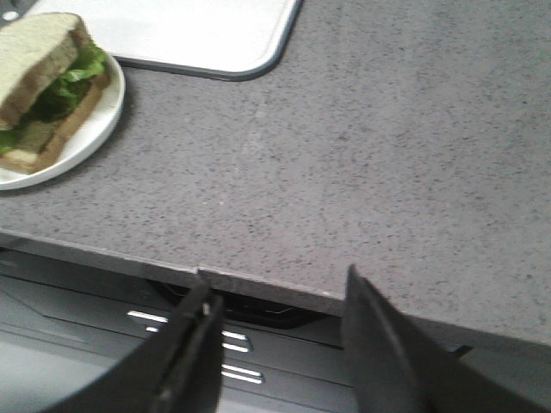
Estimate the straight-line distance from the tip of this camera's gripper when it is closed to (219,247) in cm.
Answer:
20.9

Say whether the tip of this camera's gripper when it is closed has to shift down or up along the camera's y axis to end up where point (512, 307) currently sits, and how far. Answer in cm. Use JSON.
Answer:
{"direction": "down", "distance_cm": 4.2}

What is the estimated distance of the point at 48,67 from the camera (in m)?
0.350

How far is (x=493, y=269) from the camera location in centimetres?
30.0

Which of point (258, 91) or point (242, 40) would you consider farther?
point (242, 40)

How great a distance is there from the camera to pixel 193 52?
43.7 centimetres

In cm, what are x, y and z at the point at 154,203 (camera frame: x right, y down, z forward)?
(-9.6, 0.6, 34.6)

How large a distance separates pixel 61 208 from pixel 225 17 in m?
0.265

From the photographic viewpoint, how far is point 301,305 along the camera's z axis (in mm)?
311

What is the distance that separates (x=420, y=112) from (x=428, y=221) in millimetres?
114

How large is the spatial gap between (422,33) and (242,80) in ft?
0.639

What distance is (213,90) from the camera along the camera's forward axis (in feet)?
1.363

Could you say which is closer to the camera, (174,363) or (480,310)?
(174,363)

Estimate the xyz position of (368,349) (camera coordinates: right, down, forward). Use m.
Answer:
(0.020, 0.032, 0.090)

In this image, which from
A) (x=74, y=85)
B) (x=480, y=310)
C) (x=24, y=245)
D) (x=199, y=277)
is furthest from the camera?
(x=74, y=85)

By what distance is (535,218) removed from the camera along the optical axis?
320 millimetres

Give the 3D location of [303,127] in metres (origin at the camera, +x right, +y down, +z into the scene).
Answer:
(0.028, -0.062, 0.382)

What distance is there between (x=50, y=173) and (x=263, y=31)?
0.252 meters

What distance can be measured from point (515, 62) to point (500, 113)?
0.238ft

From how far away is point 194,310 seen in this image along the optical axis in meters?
0.095

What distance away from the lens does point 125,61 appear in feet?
1.432

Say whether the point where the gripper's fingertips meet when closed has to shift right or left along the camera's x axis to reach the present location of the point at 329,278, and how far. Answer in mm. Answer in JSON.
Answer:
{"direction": "right", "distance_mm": 37}

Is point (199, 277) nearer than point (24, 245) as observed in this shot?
Yes

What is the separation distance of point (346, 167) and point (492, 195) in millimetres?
114

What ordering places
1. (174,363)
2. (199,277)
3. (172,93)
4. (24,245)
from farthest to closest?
(172,93) > (24,245) > (199,277) > (174,363)

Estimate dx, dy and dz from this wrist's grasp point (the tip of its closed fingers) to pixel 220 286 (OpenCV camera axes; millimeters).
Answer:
(-43, 38, 209)

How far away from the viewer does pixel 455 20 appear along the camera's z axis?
45.2cm
